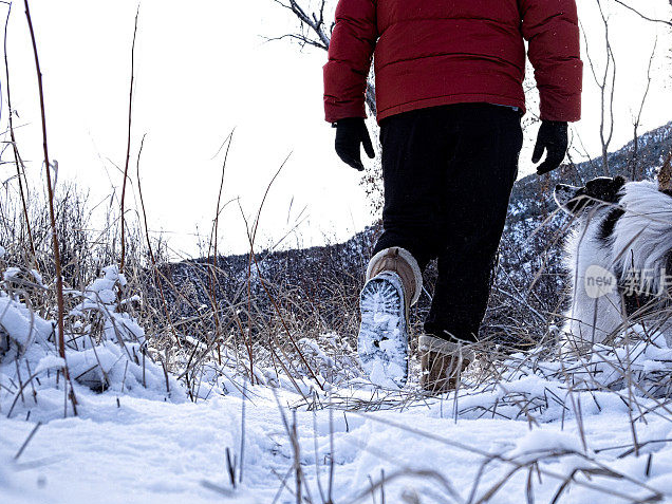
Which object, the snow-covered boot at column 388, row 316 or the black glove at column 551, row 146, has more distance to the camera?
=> The black glove.
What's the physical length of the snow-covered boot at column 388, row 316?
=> Approximately 0.37 metres.
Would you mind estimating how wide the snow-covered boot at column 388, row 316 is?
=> Approximately 0.12 metres.
